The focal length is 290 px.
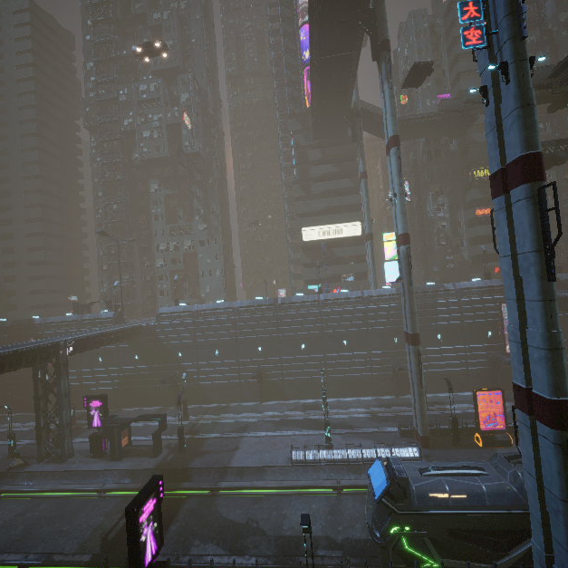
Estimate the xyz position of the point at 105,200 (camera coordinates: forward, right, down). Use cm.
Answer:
(5589, -3445, -1611)

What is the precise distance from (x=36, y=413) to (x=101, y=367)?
46.5 ft

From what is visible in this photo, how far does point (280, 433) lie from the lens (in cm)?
3082

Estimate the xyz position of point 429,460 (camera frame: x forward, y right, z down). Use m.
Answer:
(24.02, 12.04, 14.57)

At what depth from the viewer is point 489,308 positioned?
1459 inches

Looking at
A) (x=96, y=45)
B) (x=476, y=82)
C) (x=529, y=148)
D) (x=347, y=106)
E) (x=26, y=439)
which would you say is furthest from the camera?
(x=96, y=45)

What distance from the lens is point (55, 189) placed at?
63.9m

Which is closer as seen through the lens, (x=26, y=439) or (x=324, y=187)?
(x=26, y=439)

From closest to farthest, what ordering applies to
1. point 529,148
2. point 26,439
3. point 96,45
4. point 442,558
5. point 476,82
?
point 529,148 < point 442,558 < point 26,439 < point 476,82 < point 96,45

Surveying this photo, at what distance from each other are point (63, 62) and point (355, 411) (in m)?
98.1

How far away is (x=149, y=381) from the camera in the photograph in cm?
4193

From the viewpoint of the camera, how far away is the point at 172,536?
19967 millimetres

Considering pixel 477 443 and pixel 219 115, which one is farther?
pixel 219 115

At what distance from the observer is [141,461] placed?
27.7m

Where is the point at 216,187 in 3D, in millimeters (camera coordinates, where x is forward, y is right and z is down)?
(56336, -13057, -18904)

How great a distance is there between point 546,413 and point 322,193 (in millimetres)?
46482

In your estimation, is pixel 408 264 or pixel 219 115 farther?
pixel 219 115

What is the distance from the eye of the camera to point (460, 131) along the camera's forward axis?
45.5 m

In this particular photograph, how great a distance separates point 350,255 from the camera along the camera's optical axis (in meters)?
51.1

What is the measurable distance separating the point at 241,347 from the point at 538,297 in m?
34.8

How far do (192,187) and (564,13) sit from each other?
7085cm

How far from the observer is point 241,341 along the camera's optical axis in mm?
40546

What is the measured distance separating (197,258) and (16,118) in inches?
1973
